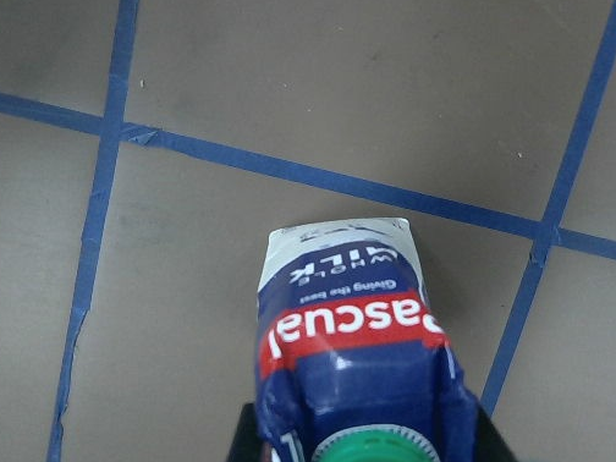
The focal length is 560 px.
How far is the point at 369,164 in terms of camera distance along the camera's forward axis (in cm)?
29.4

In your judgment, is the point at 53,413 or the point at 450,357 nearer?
the point at 450,357

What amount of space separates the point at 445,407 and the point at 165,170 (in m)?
0.21

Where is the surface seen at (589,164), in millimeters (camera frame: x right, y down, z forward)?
(147, -35, 290)

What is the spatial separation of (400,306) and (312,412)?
34 millimetres

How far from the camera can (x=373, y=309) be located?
144 mm

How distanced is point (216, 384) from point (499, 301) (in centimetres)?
16.6

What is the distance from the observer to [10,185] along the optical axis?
0.996ft

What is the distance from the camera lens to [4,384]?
331 mm

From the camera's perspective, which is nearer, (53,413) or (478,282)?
(478,282)

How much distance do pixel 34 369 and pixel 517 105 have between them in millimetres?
303

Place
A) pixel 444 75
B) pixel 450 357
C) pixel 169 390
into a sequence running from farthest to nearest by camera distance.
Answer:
pixel 169 390
pixel 444 75
pixel 450 357

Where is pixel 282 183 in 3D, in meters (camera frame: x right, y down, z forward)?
(-0.013, -0.025, 0.298)

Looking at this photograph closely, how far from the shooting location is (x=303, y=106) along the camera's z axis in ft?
0.95

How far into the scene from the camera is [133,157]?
0.30m

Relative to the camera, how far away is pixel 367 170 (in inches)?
11.62

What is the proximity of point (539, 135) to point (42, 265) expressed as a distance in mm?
275

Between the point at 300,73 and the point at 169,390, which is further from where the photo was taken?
the point at 169,390

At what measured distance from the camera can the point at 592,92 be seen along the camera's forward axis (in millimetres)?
282

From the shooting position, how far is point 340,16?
278mm

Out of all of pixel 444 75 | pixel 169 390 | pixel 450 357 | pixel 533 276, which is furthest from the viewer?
pixel 169 390

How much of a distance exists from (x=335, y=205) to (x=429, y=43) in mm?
95

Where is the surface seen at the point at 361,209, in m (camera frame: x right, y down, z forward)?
(0.028, -0.011, 0.300)
